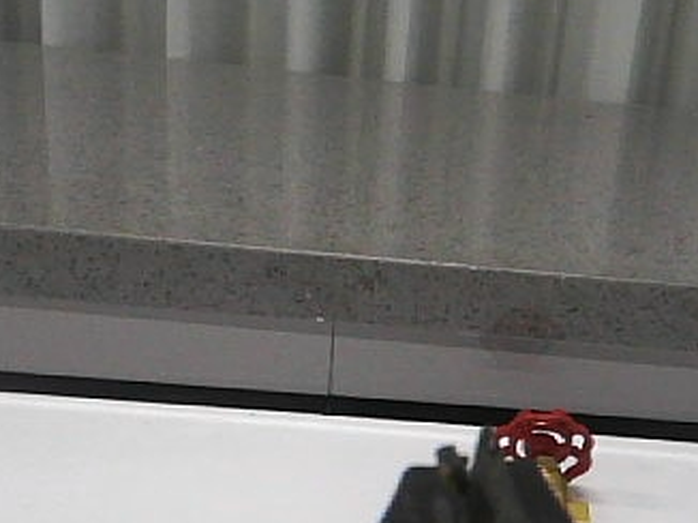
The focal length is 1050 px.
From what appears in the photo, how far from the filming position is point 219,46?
1.148m

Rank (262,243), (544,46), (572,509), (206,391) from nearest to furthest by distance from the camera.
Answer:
(572,509), (262,243), (206,391), (544,46)

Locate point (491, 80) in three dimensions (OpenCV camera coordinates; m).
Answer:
(0.152, -0.193, 1.114)

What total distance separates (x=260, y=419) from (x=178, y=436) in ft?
0.154

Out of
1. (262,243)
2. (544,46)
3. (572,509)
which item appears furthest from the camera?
(544,46)

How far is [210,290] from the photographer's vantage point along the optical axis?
0.583 metres

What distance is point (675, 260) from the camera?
594 mm

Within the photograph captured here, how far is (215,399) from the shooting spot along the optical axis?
61.5 centimetres

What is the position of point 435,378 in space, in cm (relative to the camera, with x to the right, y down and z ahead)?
(4.9, 6.7, 59.6)

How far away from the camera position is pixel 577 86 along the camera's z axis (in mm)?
1131

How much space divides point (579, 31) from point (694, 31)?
0.407 ft

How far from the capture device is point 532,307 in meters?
0.567

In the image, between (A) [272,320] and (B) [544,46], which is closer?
(A) [272,320]

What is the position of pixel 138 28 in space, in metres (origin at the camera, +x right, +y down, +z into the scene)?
(-0.223, -0.248, 1.170)

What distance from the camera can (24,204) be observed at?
0.619 m

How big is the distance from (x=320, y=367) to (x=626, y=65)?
63.9cm

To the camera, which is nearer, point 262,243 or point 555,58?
point 262,243

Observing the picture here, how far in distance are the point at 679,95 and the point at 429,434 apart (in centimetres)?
68.9

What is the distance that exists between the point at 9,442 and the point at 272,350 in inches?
5.60

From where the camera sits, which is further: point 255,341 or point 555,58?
point 555,58

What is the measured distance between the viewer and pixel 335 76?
114.3cm

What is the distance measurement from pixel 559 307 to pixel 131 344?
0.790 ft

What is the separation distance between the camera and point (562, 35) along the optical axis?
1.120 meters
